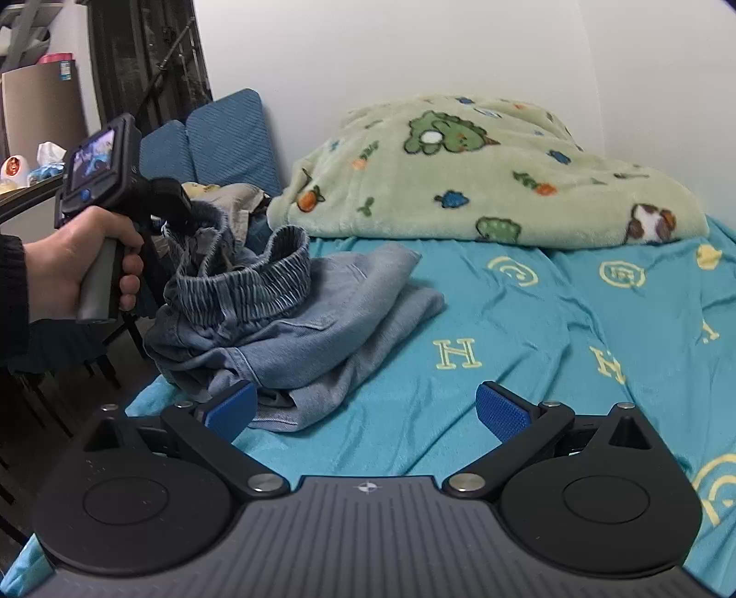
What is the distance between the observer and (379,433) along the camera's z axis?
24.5 cm

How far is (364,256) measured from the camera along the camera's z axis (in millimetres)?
379

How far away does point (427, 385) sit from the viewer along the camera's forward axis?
276mm

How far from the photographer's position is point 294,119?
1120mm

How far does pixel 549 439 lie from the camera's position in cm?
7.0

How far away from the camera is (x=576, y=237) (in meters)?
0.444

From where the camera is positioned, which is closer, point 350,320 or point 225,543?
point 225,543

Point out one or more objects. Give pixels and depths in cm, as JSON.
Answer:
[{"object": "green fleece blanket", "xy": [483, 170], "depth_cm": 56.1}, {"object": "waistband", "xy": [258, 281], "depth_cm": 30.3}, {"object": "bed", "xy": [529, 331], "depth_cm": 31.1}]

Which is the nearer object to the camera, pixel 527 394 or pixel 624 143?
pixel 527 394

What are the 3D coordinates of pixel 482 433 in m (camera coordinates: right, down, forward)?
(0.080, 0.093, 0.219)

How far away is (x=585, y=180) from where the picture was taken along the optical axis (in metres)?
0.495

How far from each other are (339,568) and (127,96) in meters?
2.054

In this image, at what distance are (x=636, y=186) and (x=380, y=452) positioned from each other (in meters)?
0.590

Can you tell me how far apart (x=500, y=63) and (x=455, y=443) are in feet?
3.910

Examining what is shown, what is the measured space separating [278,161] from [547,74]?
104.6cm

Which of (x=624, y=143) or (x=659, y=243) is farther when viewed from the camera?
(x=624, y=143)

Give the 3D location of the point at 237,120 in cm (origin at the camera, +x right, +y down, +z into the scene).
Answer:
(-47.9, -65.9, 107.9)

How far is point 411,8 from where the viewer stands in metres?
0.853
